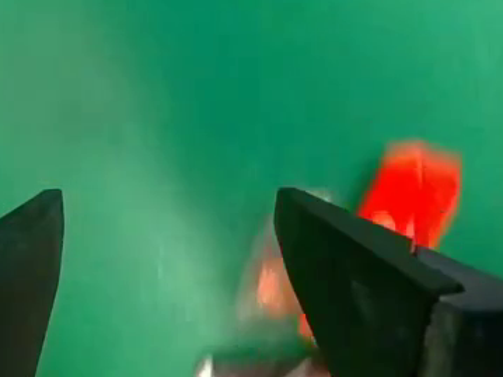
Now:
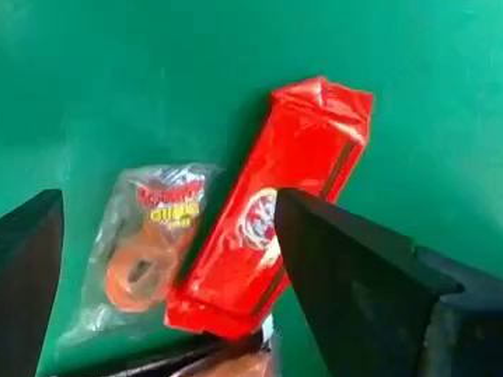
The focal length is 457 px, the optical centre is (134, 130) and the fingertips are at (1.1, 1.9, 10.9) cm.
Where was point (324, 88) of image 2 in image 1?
[421, 148]
